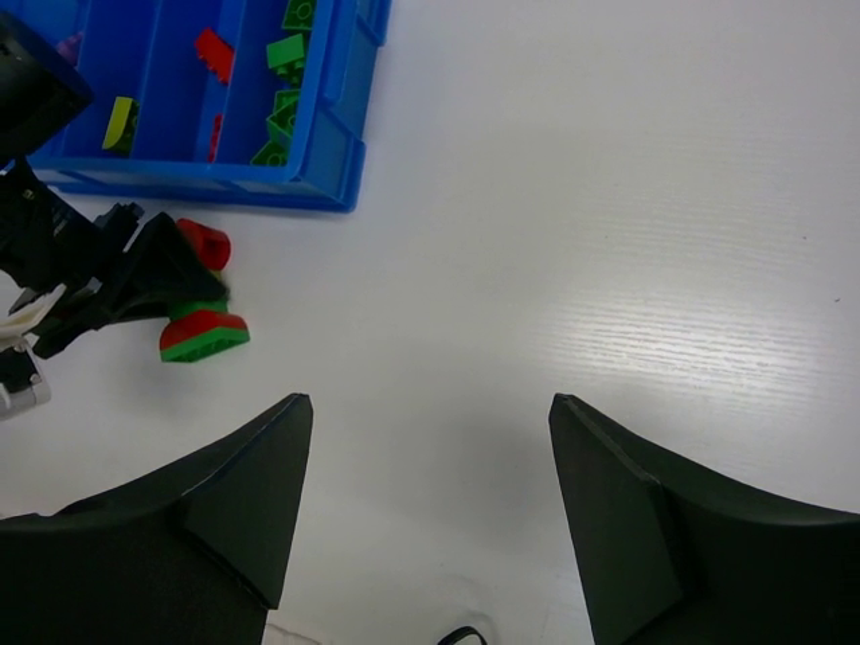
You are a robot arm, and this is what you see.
Query: Should you shift left or right to be lined up with the red brick at (212, 54)?
Result: Left.
Query: need to line the fingers up with the yellow-green brick at (121, 121), which way, left or right?
Result: Left.
